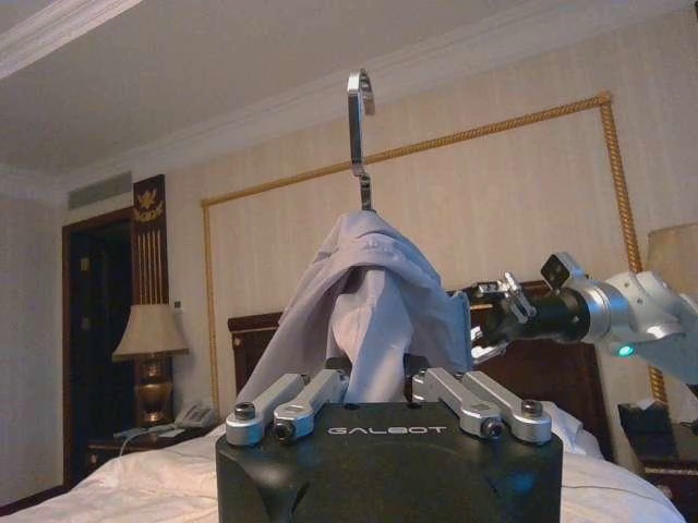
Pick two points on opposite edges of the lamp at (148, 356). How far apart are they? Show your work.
Actual size: about 67.9 cm
Opposite edges: (136, 411), (161, 304)
Apparent size = sqrt((161 - 136)^2 + (411 - 304)^2) = 110 px
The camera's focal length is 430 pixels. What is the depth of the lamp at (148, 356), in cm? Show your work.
Depth = focal length * actual size / apparent size = 430 * 67.9 / 110 = 265.4 cm
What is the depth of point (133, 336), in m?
2.543
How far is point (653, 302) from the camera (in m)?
0.505
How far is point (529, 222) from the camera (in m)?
2.008
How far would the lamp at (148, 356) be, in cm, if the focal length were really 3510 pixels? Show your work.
Depth = focal length * actual size / apparent size = 3510 * 67.9 / 110 = 2166.6 cm
